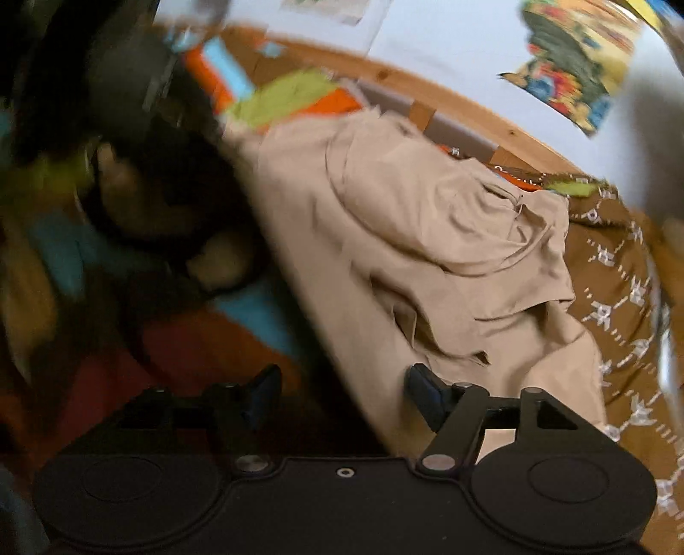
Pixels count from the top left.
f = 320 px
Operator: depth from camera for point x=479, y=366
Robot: 23.1 centimetres from the camera.
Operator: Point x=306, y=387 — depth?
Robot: About 18.6 centimetres from the camera.
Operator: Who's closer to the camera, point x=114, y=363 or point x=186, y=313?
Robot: Point x=114, y=363 is nearer.
